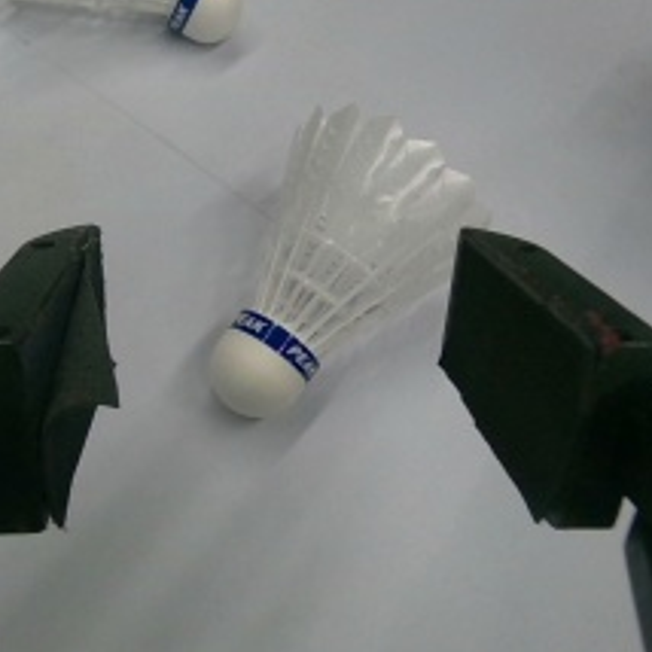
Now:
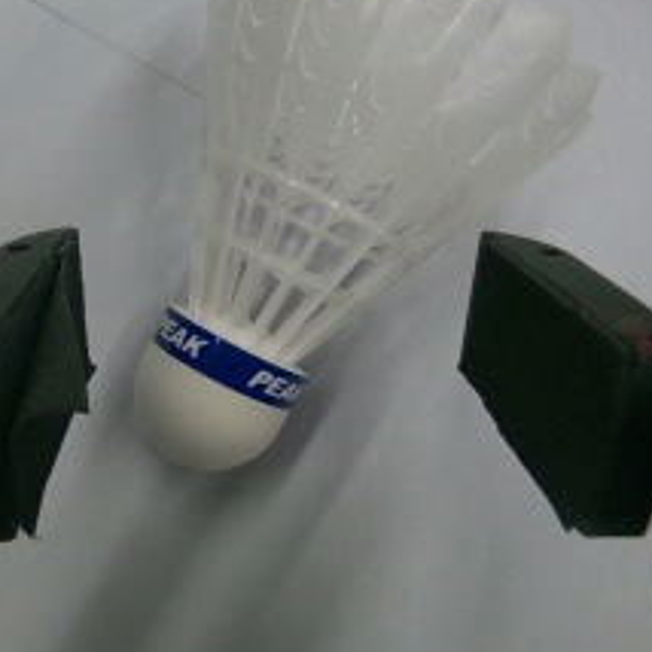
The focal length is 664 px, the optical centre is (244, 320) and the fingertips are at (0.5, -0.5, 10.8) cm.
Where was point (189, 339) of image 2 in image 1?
[256, 322]
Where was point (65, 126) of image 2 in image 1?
[180, 217]
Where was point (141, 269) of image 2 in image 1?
[217, 305]
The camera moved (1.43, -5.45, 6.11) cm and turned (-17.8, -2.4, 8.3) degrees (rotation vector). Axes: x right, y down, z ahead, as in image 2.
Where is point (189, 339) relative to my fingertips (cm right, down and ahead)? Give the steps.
In image 1: (256, 322)
Lens distortion: small
With the camera's turn undone = (256, 322) rotated by (17.8, 2.4, -8.3) degrees = (270, 106)
Parallax in y = 106 − 339 = -233 px
Pixels from centre = 106 − 320 = -214 px
Depth = (focal length × move down − pixels from centre × move ahead) ÷ parallax = (664 × (-5.45) − (-214) × 6.11) ÷ (-233) = (-3618.8 − (-1307.54)) ÷ (-233) = -2311.26 ÷ (-233) = 9.9 cm
Right of the camera = (x − centre x) × depth ÷ focal length = (189 − 244) × 9.9 ÷ 664 = -0.8 cm
Down from the camera = (y − centre y) × depth ÷ focal length = (339 − 320) × 9.9 ÷ 664 = 0.3 cm
Offset = (right, down, depth) − fingertips = (-0.8, 0.3, 9.9) − (0.5, -0.5, 10.8) = (-1.3, 0.8, -0.9) cm
If I closed now, would that point be between the fingertips? yes
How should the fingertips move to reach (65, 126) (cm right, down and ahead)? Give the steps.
In image 1: (180, 217)
Lens distortion: small
With the camera's turn undone = (180, 217) rotated by (17.8, 2.4, -8.3) degrees = (171, -1)
Parallax in y = -1 − 126 = -127 px
Pixels from centre = -1 − 320 = -321 px
Depth = (focal length × move down − pixels from centre × move ahead) ÷ parallax = (664 × (-5.45) − (-321) × 6.11) ÷ (-127) = (-3618.8 − (-1961.31)) ÷ (-127) = -1657.49 ÷ (-127) = 13.1 cm
Right of the camera = (x − centre x) × depth ÷ focal length = (65 − 244) × 13.1 ÷ 664 = -3.5 cm
Down from the camera = (y − centre y) × depth ÷ focal length = (126 − 320) × 13.1 ÷ 664 = -3.8 cm
Offset = (right, down, depth) − fingertips = (-3.5, -3.8, 13.1) − (0.5, -0.5, 10.8) = (-4.0, -3.3, 2.3) cm
If I closed now, would that point be between the fingertips? no
